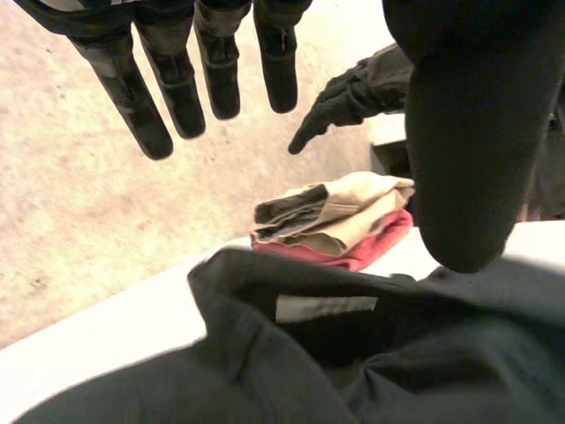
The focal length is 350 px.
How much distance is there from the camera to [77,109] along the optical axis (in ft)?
2.03

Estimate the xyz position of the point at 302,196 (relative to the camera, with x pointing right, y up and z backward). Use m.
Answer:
(0.026, 0.025, -0.473)

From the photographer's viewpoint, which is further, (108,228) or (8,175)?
(108,228)

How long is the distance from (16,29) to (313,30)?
1.00 metres

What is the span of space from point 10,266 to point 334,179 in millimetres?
1045

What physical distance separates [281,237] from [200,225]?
36.3 centimetres

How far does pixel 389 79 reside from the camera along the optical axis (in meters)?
0.24

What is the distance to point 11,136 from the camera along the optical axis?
53.8 cm

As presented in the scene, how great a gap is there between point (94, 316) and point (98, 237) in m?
0.15

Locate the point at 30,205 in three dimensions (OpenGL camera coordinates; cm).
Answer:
(-40.6, 1.5, -55.1)

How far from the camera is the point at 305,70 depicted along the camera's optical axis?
123.2cm

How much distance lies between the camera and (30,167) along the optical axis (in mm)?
555

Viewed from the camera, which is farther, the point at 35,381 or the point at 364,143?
the point at 364,143

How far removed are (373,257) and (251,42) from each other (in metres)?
0.79

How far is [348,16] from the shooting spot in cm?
155.0

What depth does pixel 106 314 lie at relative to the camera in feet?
1.82

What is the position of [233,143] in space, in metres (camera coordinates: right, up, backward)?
(-0.133, 0.190, -0.925)

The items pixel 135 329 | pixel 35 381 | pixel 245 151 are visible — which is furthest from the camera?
pixel 245 151

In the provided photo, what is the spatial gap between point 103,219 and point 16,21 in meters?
0.34

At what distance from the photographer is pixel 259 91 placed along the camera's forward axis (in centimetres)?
102.3

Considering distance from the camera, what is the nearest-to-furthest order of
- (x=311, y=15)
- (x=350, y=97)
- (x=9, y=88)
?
(x=350, y=97), (x=9, y=88), (x=311, y=15)

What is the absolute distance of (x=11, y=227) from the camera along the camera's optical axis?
53.0 cm

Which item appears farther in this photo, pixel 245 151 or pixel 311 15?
pixel 311 15
